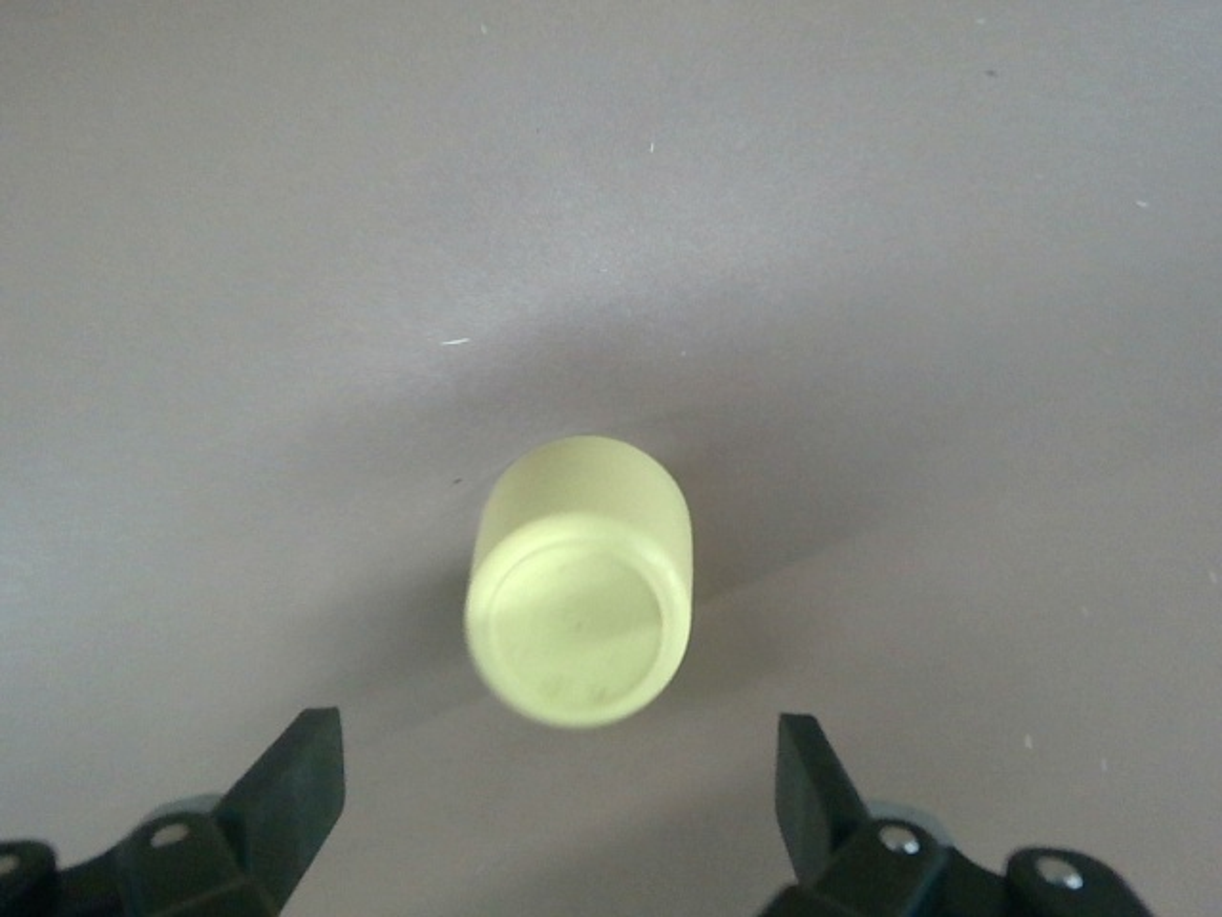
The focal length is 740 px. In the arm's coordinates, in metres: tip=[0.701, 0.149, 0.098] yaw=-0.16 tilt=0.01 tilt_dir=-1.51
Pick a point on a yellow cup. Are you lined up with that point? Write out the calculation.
Yellow cup: at (579, 597)
Where the gripper would land: (571, 690)
Gap right in the image ≈ 0.003 m
Gap up in the image ≈ 0.025 m
Image right, in the arm's axes = (cos(yaw), sin(yaw)) = (cos(-0.16), sin(-0.16)) = (0.987, -0.159)
Image up, in the arm's axes = (-sin(yaw), cos(yaw)) = (0.159, 0.987)
Move = gap right × image right + gap up × image up = 0.003 × (0.987, -0.159) + 0.025 × (0.159, 0.987) = (0.007, 0.024) m
New position = tip + move = (0.701, 0.149) + (0.007, 0.024) = (0.708, 0.173) m
Distance to move = √(0.007² + 0.024²) = 0.025 m
Lined up (within 0.02 m)? 0.025 ≥ 0.02, so no
